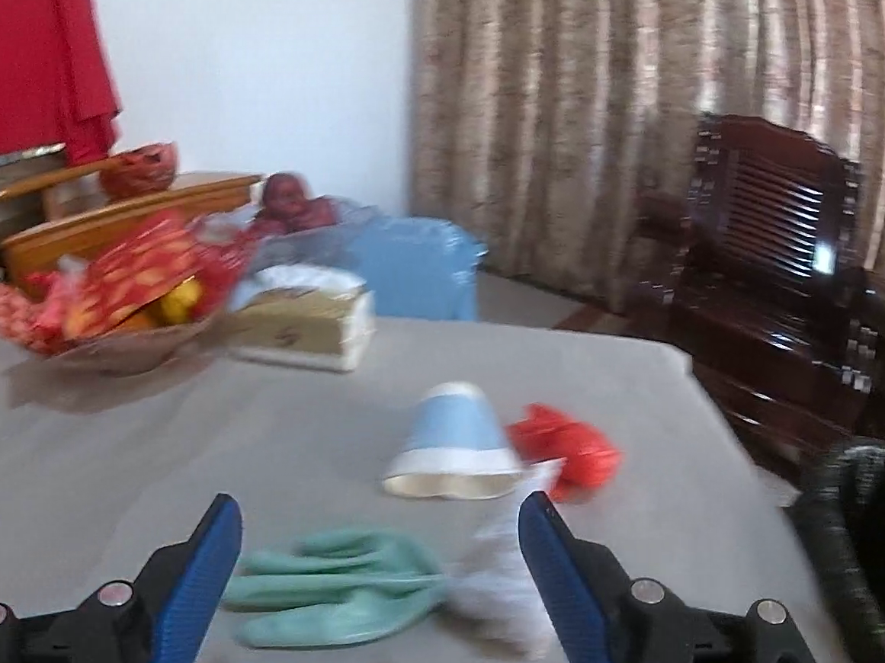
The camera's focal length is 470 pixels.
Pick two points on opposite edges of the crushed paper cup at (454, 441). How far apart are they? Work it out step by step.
Actual size ≈ 8.2 cm
Edge pixels: (452, 499), (457, 381)
Apparent size = sqrt((457 - 452)^2 + (499 - 381)^2) = 118 px
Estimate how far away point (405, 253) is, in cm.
79.6
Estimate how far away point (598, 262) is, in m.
1.908
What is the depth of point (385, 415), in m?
0.384
